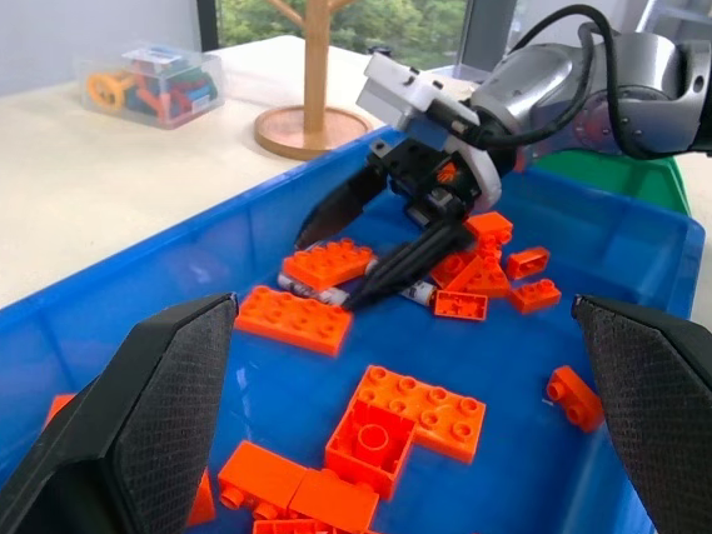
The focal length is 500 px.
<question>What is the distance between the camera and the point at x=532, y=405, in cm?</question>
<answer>approx. 24.7 cm</answer>
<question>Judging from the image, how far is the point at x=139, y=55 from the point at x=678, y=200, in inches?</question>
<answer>approx. 21.0 in</answer>
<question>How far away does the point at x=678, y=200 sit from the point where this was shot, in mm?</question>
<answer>approx. 348 mm</answer>
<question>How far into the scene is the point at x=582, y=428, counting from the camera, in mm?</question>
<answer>approx. 236 mm</answer>
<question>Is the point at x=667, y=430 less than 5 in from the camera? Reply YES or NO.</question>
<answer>YES</answer>
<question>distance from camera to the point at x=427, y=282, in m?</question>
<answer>approx. 0.313 m</answer>
